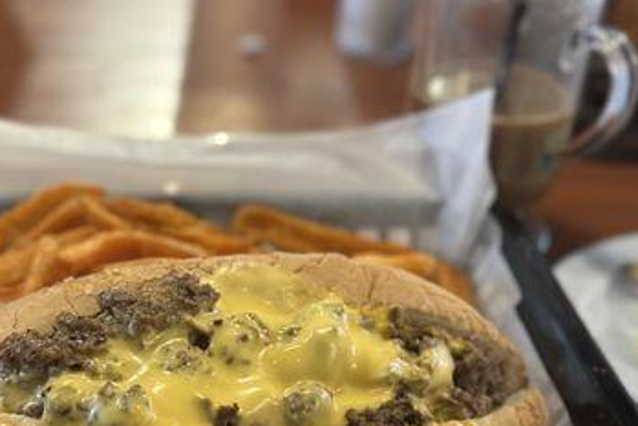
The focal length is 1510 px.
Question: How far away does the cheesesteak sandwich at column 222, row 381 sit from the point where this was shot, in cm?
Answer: ~47.5 cm.

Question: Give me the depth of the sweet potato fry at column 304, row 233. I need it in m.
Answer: ~0.591 m.

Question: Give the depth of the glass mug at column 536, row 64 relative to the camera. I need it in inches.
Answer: ~25.3 in.

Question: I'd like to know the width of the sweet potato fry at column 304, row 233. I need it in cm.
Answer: ~1.3 cm.

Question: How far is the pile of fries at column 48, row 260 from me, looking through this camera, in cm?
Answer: ~54.9 cm.

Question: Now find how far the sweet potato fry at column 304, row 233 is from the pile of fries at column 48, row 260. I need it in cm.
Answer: ~10.6 cm.

